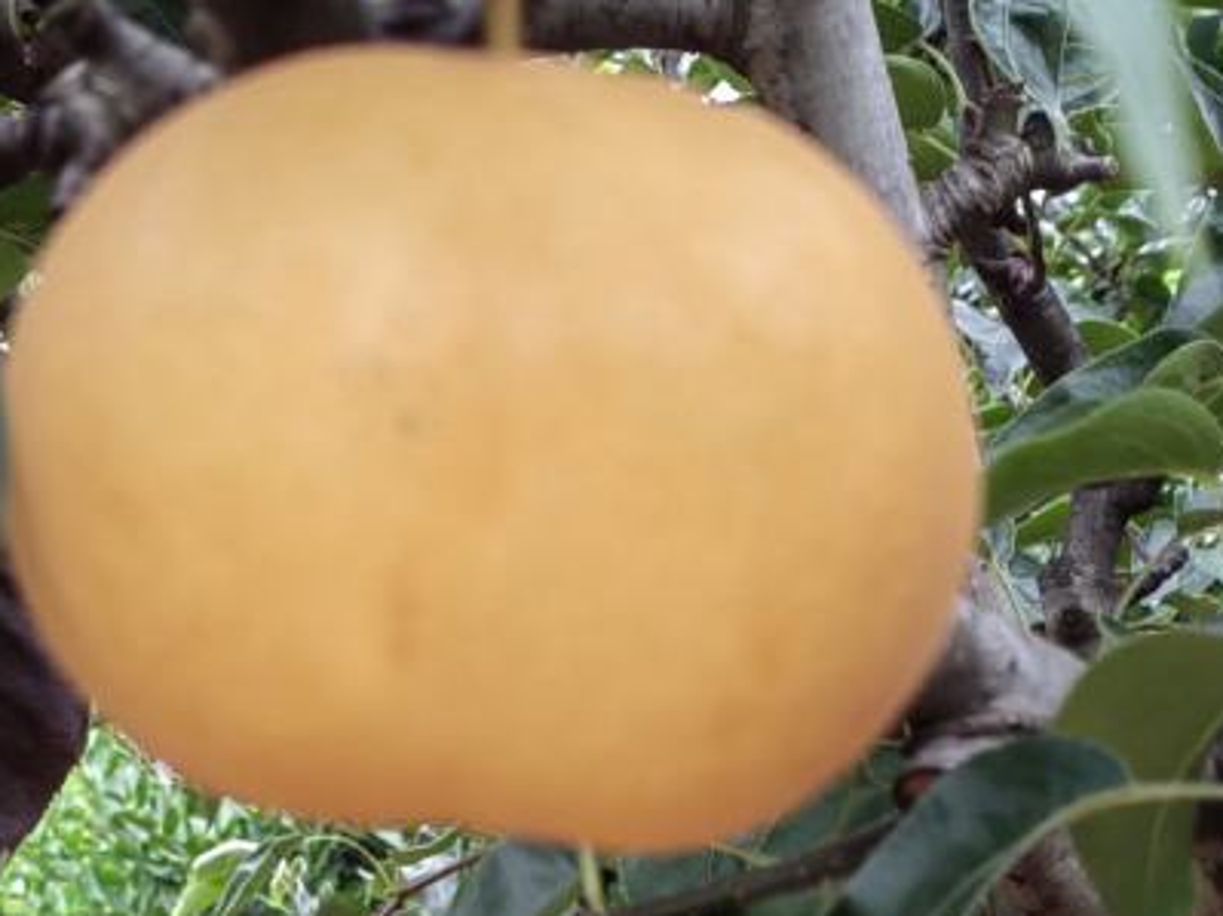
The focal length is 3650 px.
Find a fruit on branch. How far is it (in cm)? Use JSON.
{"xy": [491, 448], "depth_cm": 31.8}
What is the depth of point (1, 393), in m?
0.347
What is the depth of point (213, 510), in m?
0.324
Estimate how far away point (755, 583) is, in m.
0.326
